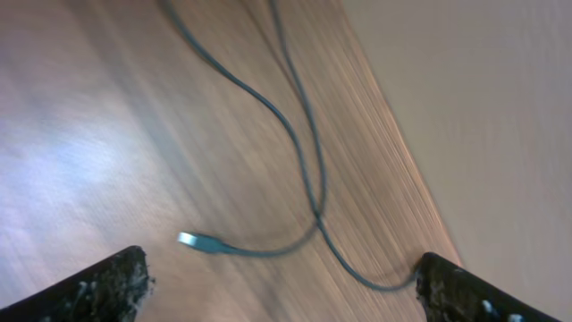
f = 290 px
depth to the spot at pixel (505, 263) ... 348 millimeters
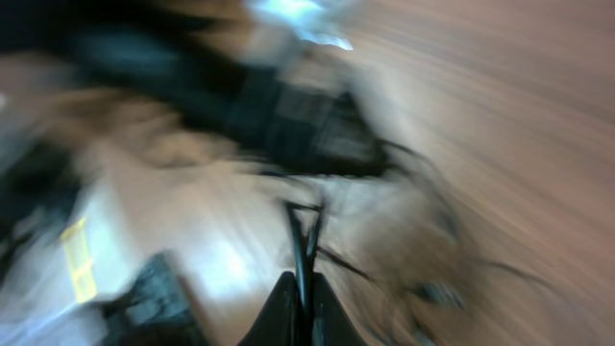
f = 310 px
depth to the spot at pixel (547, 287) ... 293 millimeters
